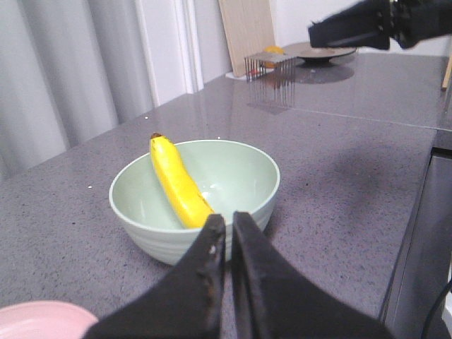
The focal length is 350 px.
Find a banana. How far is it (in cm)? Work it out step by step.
Location: (191, 206)
Endpoints: (163, 188), (188, 173)
Apparent size = sqrt((188 - 163)^2 + (188 - 173)^2) = 29 px
Actual size ≈ 3.6 cm
Distance from the camera = focal length * actual size / apparent size = 350 * 3.6 / 29 = 43.4 cm
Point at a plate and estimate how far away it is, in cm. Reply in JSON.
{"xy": [47, 319], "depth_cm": 34.4}
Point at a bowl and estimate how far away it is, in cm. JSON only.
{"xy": [236, 176], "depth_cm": 48.5}
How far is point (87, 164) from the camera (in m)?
0.636
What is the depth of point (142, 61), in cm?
82.9
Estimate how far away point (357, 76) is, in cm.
104.9
